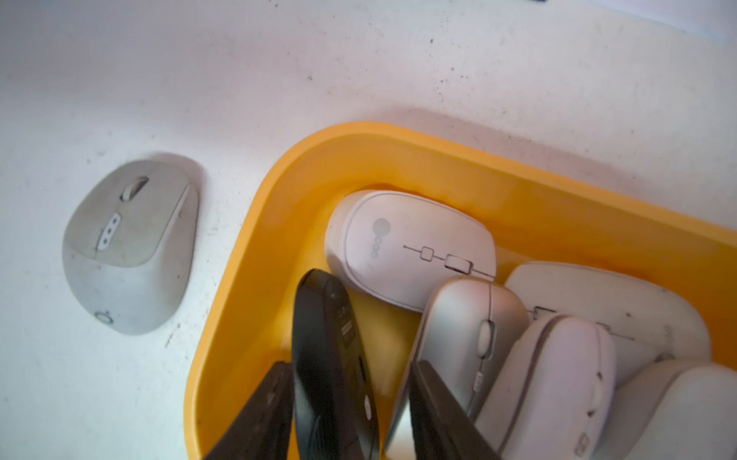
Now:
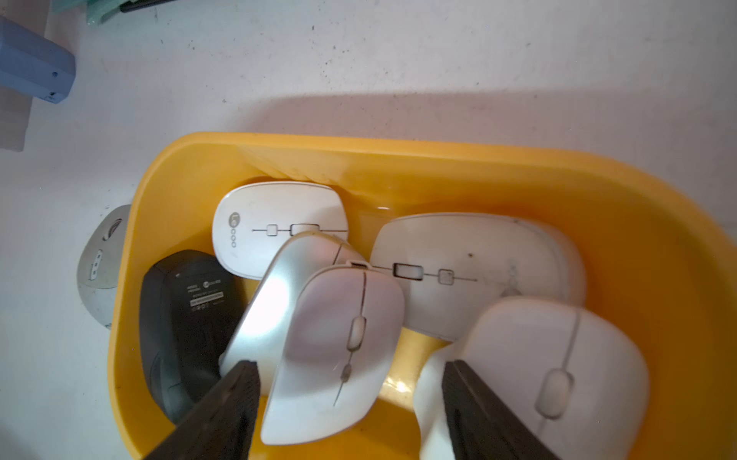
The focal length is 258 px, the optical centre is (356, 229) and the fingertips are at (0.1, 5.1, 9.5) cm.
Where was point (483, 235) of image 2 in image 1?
[636, 297]
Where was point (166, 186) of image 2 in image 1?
[298, 172]
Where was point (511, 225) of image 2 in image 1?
[661, 293]
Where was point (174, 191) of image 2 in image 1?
[300, 179]
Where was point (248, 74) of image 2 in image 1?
[346, 60]
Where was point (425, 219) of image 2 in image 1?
[572, 270]
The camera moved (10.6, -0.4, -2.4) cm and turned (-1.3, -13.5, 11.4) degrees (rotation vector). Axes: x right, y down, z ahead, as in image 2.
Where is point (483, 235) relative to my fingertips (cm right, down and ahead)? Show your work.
Same point in image 1: (636, 297)
Lens distortion: small
Corrected for the turn = (636, 297) rotated by (1.3, 13.5, -11.4) degrees = (829, 230)
Disparity in x = 829 - 483 = 346 px
Pixels from centre = 829 - 356 = 473 px
Depth = (focal length * move right - pixels from centre * move ahead) / disparity = (258 * 10.6 - 473 * (-2.4)) / 346 = (2734.8 - (-1135.2)) / 346 = 3870 / 346 = 11.2 cm
Right of the camera = (x - centre x) * depth / focal length = (483 - 356) * 11.2 / 258 = 5.5 cm
Down from the camera = (y - centre y) * depth / focal length = (235 - 229) * 11.2 / 258 = 0.3 cm
From the fingertips = (right, down, depth) - fingertips = (5.5, 0.3, 11.2) - (0.1, 5.1, 9.5) = (5.4, -4.8, 1.7) cm
Would the fingertips close on that exact spot? no
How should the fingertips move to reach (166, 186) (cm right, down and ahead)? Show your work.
Same point in image 1: (298, 172)
Lens distortion: small
Corrected for the turn = (298, 172) rotated by (1.3, 13.5, -11.4) degrees = (349, 174)
Disparity in x = 349 - 166 = 183 px
Pixels from centre = 349 - 356 = -7 px
Depth = (focal length * move right - pixels from centre * move ahead) / disparity = (258 * 10.6 - (-7) * (-2.4)) / 183 = (2734.8 - 16.8) / 183 = 2718 / 183 = 14.9 cm
Right of the camera ~ -11.0 cm
Down from the camera ~ -2.3 cm
From the fingertips = (right, down, depth) - fingertips = (-11.0, -2.3, 14.9) - (0.1, 5.1, 9.5) = (-11.1, -7.4, 5.4) cm
Would the fingertips close on that exact spot? no
